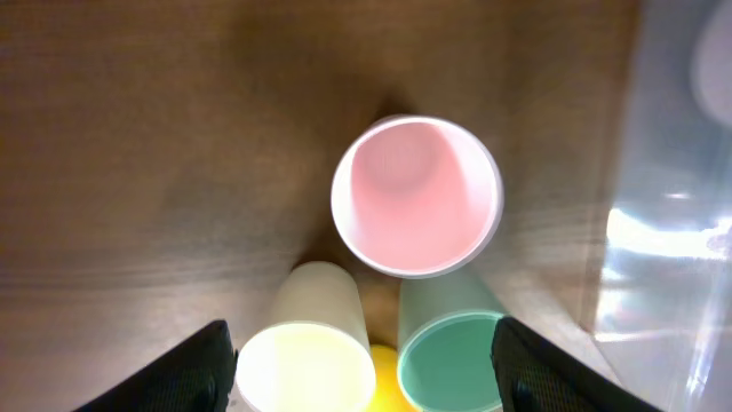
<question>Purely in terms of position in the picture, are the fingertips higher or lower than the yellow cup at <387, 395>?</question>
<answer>higher</answer>
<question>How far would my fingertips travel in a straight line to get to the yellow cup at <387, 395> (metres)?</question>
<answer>0.185 metres</answer>
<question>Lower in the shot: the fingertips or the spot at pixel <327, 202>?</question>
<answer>the fingertips</answer>
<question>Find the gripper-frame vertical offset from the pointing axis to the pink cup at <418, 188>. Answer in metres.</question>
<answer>down: 0.026 metres</answer>
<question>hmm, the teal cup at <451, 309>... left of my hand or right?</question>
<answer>right</answer>
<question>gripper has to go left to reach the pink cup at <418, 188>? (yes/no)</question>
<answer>no</answer>
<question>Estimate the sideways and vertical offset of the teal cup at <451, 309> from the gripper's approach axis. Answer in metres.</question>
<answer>right: 0.045 metres, then down: 0.063 metres</answer>
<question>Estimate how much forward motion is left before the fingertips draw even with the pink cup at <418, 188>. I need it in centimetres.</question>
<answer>15.7 centimetres</answer>
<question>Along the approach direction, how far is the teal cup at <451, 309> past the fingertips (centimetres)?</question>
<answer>8.2 centimetres</answer>
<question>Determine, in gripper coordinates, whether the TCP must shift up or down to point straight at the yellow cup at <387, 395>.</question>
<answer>down</answer>
